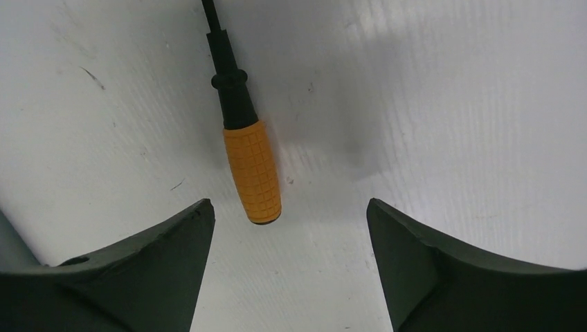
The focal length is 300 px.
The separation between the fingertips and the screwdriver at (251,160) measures 3 cm.
